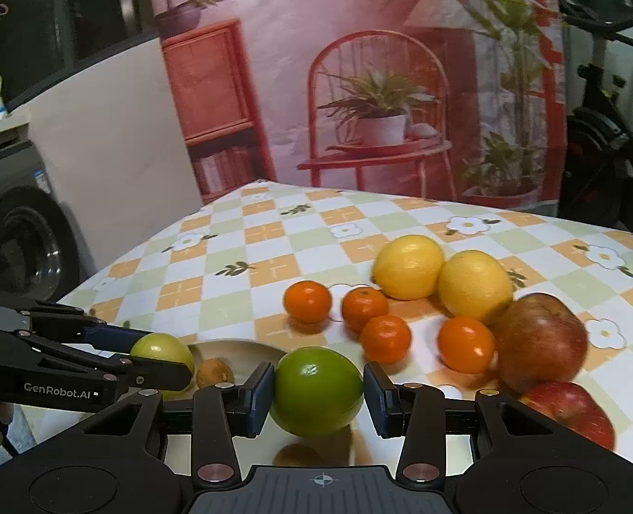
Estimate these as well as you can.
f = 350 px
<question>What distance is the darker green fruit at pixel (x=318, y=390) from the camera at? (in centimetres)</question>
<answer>12.8 cm.</answer>
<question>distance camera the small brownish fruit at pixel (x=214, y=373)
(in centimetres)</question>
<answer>21.9 cm.</answer>
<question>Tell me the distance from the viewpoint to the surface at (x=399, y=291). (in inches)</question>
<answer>11.1 in.</answer>
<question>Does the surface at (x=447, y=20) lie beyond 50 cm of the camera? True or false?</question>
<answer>True.</answer>
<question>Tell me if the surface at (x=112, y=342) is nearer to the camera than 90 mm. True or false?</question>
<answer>False.</answer>
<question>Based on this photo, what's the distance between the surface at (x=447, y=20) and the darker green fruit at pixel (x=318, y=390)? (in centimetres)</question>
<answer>105.8 cm.</answer>
